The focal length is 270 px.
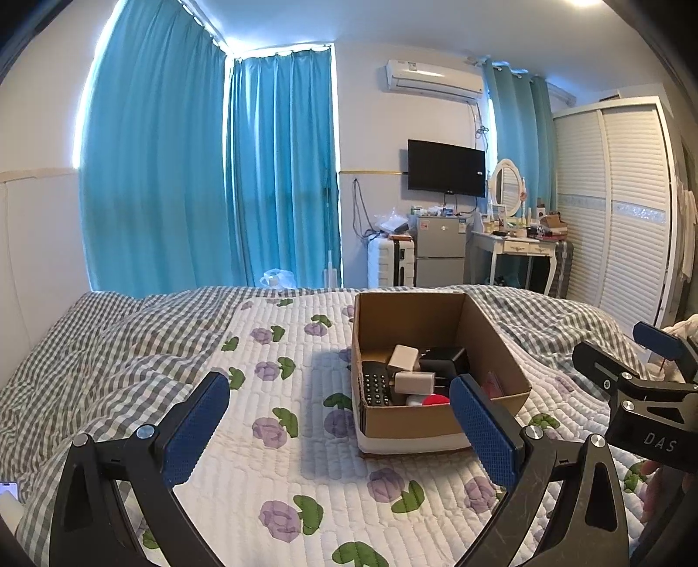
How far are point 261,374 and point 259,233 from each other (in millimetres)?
2004

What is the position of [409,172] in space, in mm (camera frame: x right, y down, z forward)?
(572, -1011, 1947)

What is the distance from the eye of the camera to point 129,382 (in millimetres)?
254

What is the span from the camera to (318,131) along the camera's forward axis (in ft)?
6.186

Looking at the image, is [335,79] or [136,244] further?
[335,79]

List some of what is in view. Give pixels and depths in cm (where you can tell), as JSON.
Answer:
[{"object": "fridge", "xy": [439, 257], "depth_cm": 186.9}, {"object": "dressing table", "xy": [519, 247], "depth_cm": 173.7}, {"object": "black adapter", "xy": [445, 360], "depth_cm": 34.3}, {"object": "open cardboard box", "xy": [502, 349], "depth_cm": 28.7}, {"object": "black remote", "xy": [373, 388]}, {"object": "white floral quilt", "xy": [271, 458], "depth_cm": 25.4}]

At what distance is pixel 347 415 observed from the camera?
33.7 centimetres

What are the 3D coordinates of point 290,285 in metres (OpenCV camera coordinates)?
(-0.373, -0.091, 2.037)

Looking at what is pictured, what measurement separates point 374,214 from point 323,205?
42.1cm

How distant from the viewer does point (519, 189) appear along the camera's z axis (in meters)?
1.911

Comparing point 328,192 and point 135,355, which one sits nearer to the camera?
point 135,355

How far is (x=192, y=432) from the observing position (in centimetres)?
7.3

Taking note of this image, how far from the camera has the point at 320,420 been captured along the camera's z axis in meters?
0.325

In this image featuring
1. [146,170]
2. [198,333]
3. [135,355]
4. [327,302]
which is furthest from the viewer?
[146,170]

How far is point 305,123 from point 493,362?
2.223 meters

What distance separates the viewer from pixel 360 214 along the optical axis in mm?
2118

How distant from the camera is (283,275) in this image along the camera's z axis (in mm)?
2094

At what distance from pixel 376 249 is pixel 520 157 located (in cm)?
173.5
